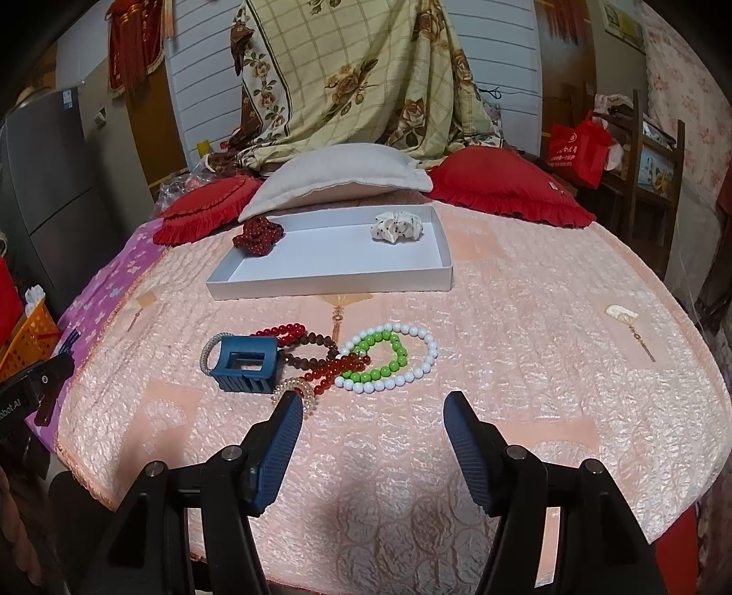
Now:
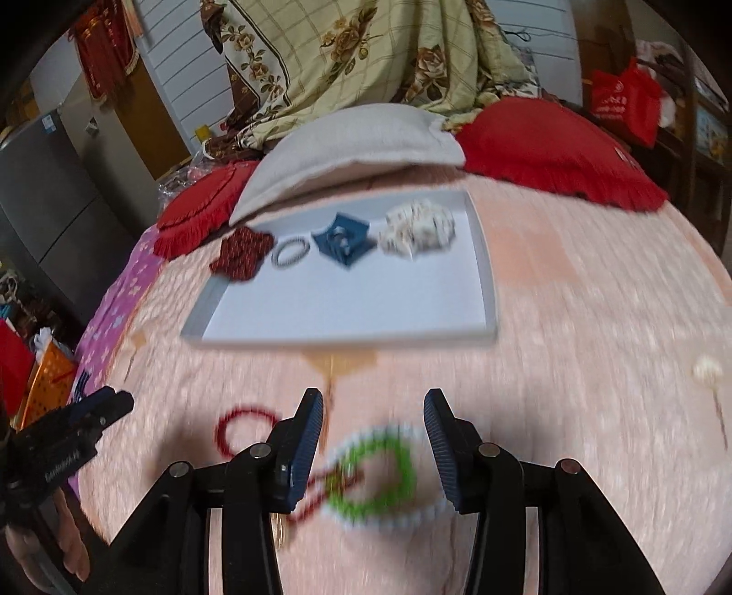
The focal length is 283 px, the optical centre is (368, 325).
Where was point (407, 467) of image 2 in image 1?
[400, 348]
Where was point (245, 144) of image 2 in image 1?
[245, 164]
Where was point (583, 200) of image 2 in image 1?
[519, 218]
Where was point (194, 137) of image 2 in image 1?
[195, 150]
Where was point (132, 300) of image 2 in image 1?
[132, 276]
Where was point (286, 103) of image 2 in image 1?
[286, 133]
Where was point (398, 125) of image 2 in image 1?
[386, 159]
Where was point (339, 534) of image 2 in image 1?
[352, 397]
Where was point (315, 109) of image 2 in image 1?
[310, 142]
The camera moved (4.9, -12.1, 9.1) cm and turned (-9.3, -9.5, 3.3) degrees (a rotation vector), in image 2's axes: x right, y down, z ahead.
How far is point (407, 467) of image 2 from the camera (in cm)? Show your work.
Same point in image 1: (400, 348)
Lens distortion: too large to triangulate
Estimated depth ≈ 17.5 cm
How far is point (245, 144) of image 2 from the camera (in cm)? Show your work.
Same point in image 1: (245, 164)
Lens distortion: too large to triangulate
Estimated depth ≈ 74.7 cm
